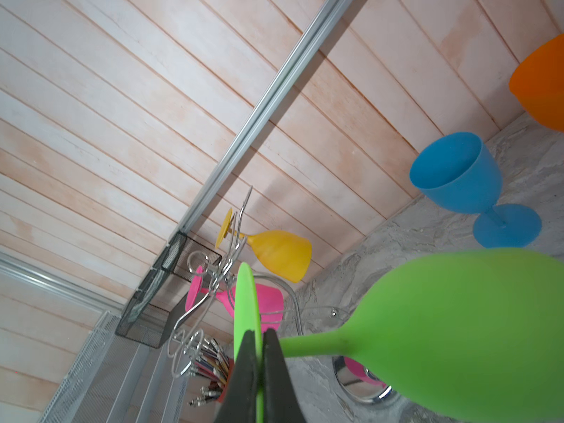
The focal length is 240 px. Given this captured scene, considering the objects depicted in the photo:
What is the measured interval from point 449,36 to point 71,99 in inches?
27.88

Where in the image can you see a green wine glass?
(485, 330)

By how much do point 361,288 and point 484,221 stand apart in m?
0.244

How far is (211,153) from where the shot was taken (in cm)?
51.2

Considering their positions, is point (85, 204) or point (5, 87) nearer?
point (5, 87)

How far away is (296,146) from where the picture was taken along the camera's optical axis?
50.9 centimetres

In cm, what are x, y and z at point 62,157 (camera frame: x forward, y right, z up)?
(50.0, -51.5, 11.9)

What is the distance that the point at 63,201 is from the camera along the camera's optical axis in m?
0.559

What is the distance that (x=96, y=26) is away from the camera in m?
0.379

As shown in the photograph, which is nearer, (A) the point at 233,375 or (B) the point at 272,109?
(A) the point at 233,375

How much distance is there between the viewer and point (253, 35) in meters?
0.398

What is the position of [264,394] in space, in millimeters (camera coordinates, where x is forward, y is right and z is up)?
(69, -6, -49)

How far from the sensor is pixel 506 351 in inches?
4.15

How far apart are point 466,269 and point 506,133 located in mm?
484

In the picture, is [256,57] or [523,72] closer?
[523,72]

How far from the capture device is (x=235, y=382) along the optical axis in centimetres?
6.7

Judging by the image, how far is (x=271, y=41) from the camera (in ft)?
1.324

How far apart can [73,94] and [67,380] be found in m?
0.630
